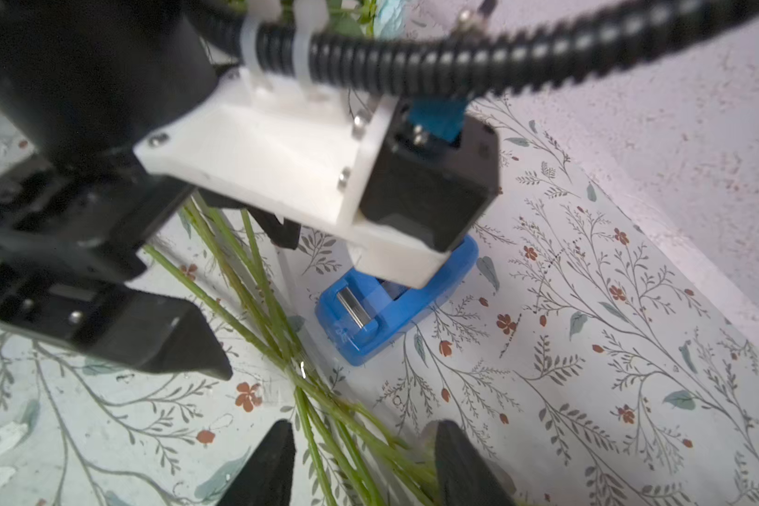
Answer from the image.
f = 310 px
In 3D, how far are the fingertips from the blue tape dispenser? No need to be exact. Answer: Around 11 centimeters
